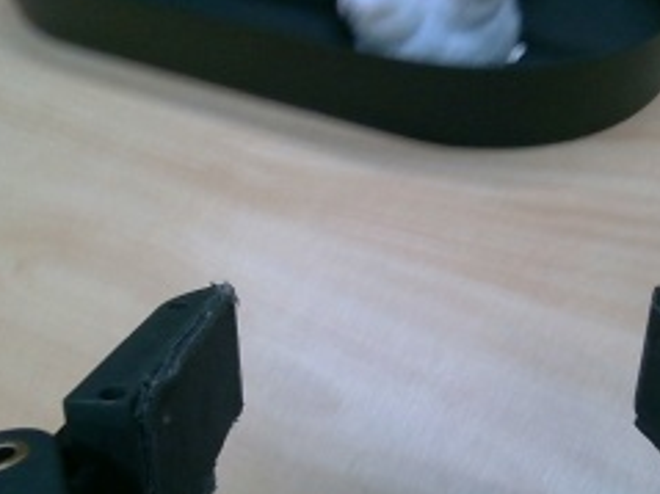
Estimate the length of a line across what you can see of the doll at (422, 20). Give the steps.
True size ≈ 5.7 cm
Endpoints: (346, 20), (520, 20)
Size in pixels = 520 - 346 = 174 px
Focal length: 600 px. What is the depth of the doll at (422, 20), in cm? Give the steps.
Depth = focal length · true size / size in pixels = 600 · 5.7 / 174 = 19.7 cm
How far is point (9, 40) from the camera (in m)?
0.25
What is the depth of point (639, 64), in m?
0.18
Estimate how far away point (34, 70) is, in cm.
23.2
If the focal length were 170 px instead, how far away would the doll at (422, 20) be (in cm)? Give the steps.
Depth = focal length · true size / size in pixels = 170 · 5.7 / 174 = 5.6 cm
